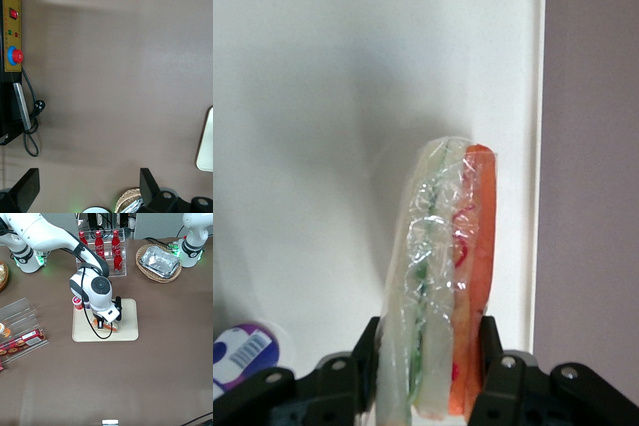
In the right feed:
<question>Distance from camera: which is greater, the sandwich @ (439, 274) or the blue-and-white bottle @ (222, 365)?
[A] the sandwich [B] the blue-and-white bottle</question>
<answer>B</answer>
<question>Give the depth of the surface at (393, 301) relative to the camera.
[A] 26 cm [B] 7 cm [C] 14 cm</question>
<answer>C</answer>
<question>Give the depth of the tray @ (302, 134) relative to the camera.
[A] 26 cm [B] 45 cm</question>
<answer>A</answer>
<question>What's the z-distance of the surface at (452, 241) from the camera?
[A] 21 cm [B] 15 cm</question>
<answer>B</answer>
